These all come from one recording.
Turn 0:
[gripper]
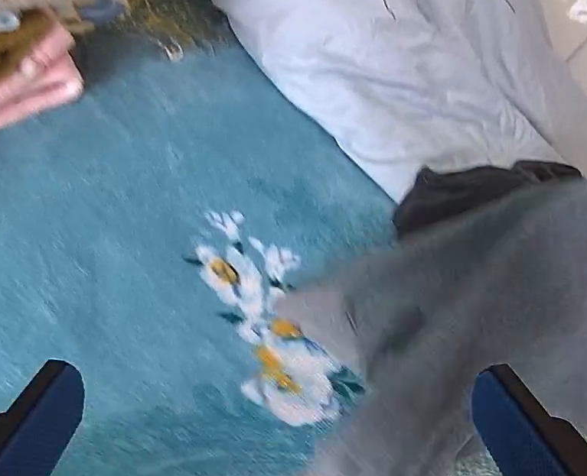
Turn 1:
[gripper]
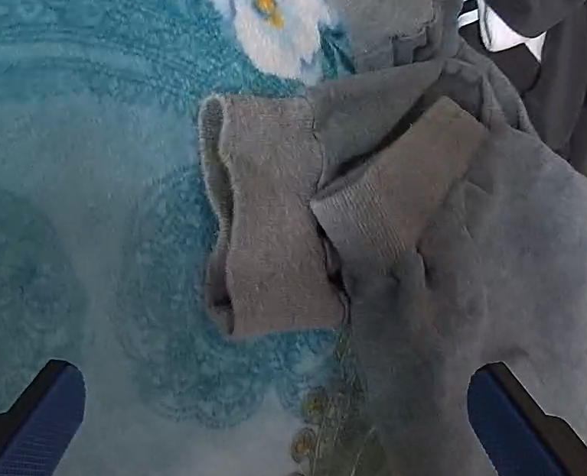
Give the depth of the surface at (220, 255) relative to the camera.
18.8 cm
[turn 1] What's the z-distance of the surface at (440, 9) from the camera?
24.5 cm
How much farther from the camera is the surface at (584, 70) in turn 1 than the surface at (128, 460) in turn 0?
13.6 cm
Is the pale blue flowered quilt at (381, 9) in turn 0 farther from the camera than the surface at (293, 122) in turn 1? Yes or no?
Yes
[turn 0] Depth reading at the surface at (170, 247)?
36.3 cm
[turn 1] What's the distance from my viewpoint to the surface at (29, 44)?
12.8 cm
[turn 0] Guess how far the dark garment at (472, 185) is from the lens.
44.6 cm
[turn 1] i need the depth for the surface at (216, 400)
20.0 cm
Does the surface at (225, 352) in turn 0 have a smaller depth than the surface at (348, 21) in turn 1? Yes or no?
No
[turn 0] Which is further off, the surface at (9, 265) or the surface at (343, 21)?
The surface at (343, 21)
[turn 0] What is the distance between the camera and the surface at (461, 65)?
62.1 cm
